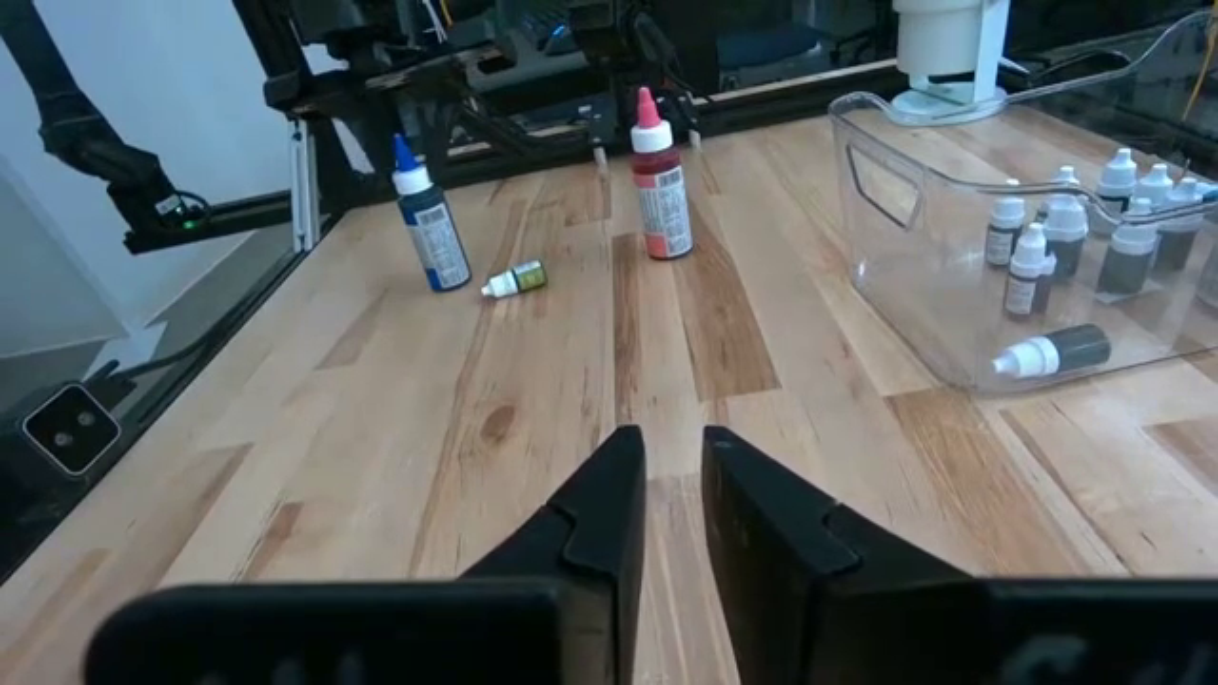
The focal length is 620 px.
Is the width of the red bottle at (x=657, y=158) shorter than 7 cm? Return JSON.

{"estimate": true}

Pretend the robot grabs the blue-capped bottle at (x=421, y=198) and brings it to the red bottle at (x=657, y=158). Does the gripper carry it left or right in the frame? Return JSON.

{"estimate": "right"}

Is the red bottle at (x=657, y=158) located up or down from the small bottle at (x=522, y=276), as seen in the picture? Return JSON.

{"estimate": "up"}

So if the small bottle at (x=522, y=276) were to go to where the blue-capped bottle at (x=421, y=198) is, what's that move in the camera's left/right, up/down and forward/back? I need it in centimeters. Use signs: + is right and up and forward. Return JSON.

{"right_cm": -7.4, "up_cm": 5.7, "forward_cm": -0.5}

